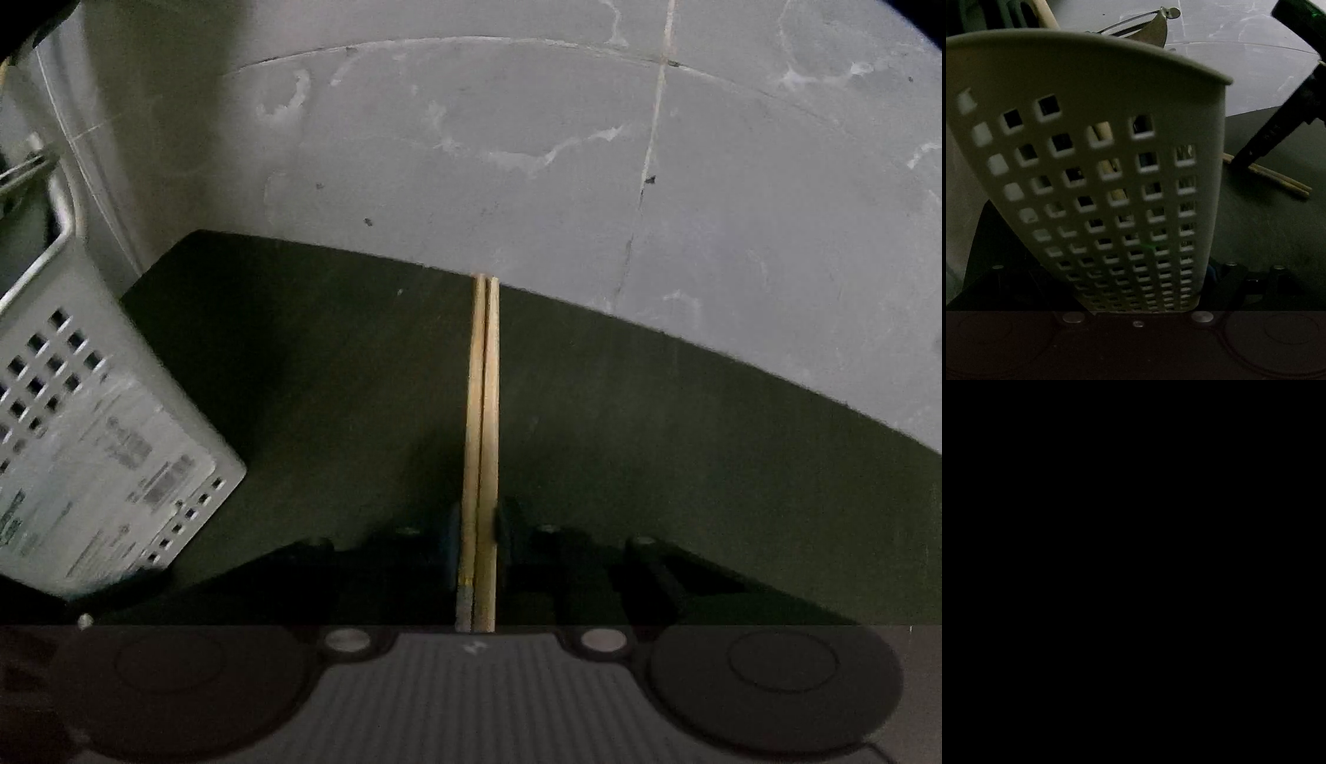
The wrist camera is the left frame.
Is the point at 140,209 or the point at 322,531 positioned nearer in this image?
the point at 322,531

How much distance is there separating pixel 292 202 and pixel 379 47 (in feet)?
0.435

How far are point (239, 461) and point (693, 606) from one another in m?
0.174

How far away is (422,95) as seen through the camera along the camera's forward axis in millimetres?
168

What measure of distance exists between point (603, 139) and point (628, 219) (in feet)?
0.141

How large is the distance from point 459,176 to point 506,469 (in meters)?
0.147

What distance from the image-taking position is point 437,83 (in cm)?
16.0

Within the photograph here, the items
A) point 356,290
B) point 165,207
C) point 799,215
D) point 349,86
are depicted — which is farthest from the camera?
point 165,207

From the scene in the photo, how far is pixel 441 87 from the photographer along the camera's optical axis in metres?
0.162

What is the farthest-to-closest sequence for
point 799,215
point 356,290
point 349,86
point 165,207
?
point 165,207
point 356,290
point 349,86
point 799,215

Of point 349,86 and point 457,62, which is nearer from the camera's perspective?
point 457,62

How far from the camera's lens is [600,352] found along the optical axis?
212 millimetres

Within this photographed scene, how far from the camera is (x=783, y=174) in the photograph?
0.131 m

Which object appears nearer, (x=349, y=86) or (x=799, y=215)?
(x=799, y=215)

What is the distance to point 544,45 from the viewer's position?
0.131 metres

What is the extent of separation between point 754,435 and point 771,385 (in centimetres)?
4.0

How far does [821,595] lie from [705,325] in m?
0.155

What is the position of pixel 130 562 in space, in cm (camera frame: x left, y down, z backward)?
(13.8, 6.3, -12.4)

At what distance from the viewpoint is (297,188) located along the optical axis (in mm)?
241

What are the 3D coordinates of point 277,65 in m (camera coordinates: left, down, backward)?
(0.109, -0.189, -0.166)

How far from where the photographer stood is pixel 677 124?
0.138m

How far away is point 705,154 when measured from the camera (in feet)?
0.470

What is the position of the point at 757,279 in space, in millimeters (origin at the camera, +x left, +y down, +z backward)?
(-142, -63, -177)
